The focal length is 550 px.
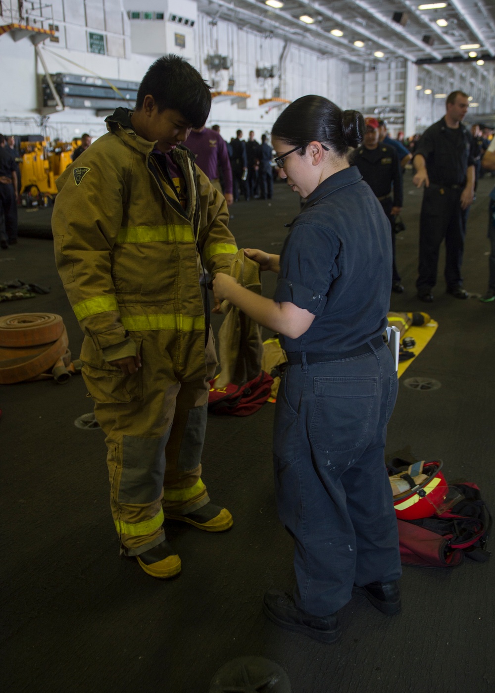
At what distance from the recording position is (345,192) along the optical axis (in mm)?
1457

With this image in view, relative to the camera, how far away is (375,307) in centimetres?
153

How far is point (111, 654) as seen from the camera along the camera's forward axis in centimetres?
175

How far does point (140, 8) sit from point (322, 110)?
21146 mm

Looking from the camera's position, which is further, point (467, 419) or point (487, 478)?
point (467, 419)

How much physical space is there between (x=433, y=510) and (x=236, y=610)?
2.91ft

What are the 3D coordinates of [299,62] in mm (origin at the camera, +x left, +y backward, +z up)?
(-2873, -30422, 15644)

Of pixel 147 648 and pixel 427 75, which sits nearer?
pixel 147 648

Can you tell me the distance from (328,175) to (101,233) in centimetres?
70

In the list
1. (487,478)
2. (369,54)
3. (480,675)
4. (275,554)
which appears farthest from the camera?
(369,54)

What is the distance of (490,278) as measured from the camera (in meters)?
5.55

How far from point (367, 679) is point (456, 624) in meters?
0.39

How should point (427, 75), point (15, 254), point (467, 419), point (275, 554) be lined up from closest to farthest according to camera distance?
1. point (275, 554)
2. point (467, 419)
3. point (15, 254)
4. point (427, 75)

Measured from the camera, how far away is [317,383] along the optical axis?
4.98 ft

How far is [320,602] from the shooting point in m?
1.71

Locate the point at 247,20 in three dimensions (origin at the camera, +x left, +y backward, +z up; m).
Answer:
(0.01, -24.11, 14.21)

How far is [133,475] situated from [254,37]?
2835 centimetres

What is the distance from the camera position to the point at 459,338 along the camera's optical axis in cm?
467

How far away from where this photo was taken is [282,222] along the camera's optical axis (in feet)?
38.4

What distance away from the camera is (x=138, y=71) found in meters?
19.8

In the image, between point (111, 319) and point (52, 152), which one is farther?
point (52, 152)

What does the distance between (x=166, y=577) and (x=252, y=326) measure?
0.99m

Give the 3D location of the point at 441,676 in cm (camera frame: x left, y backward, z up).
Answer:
(-57, -162, -97)
